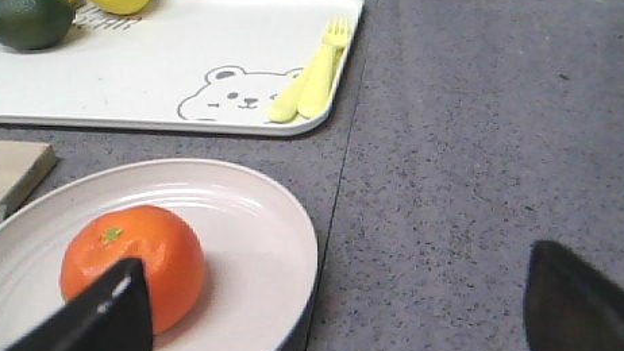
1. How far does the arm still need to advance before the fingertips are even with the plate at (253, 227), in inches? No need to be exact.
Approx. 10 in
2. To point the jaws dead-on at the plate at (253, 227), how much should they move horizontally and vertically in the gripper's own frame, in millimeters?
53 mm to the left; 136 mm down
